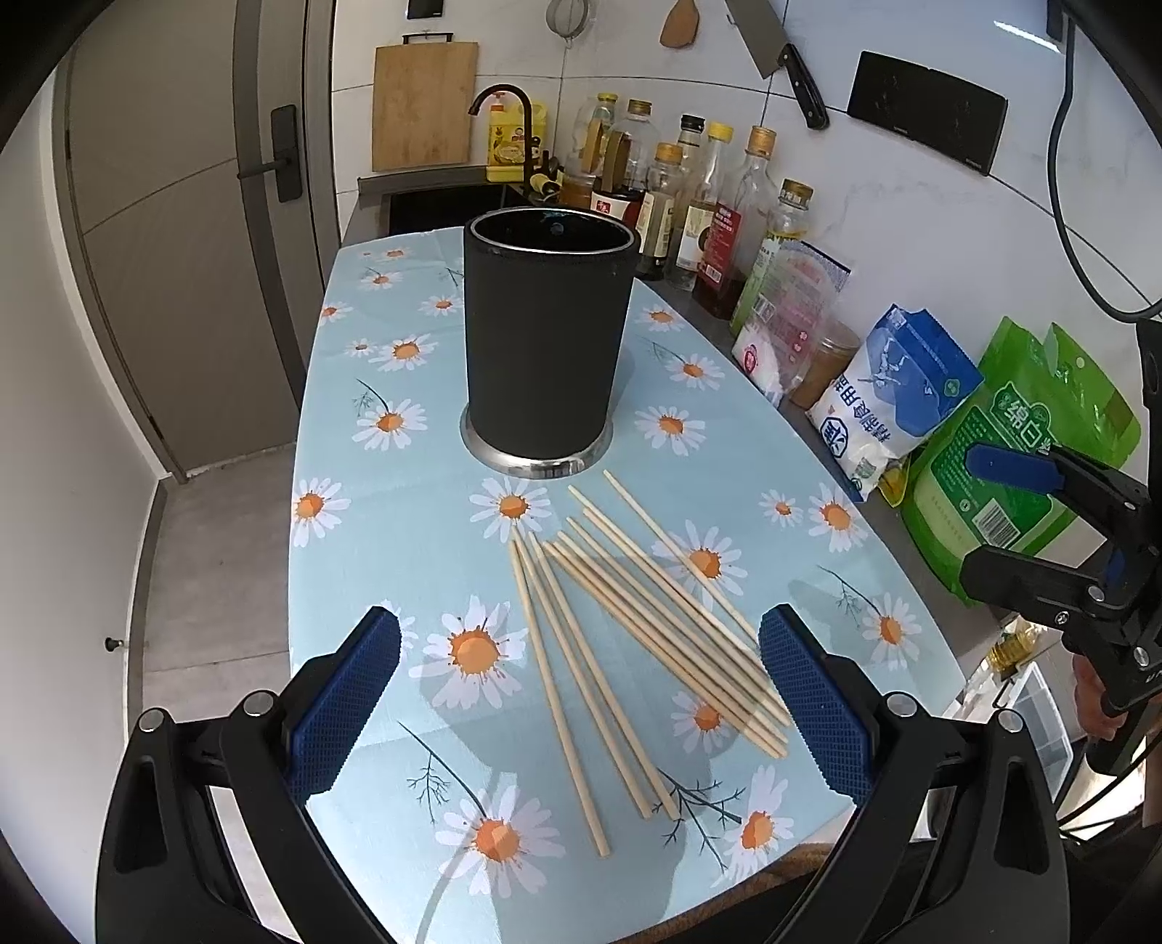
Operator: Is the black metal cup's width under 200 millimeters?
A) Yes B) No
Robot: A)
